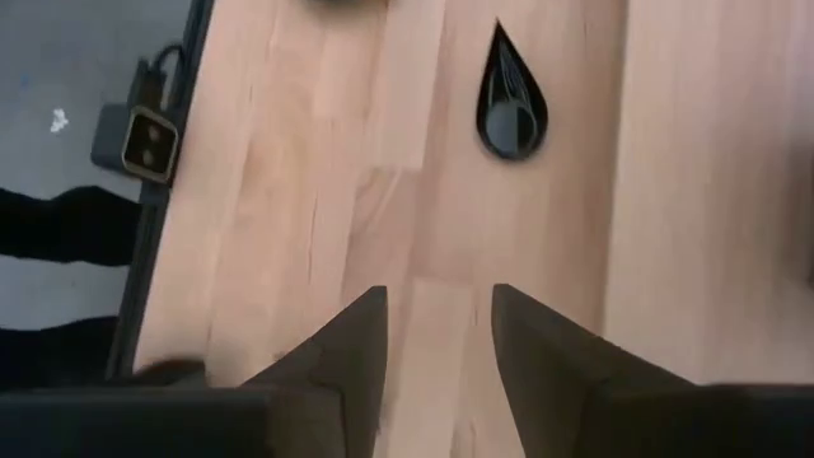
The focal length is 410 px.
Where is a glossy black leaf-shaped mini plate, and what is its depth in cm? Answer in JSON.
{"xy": [513, 108], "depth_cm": 29.5}
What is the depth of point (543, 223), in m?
0.289
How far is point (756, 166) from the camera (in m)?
0.137
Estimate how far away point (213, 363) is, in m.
0.297
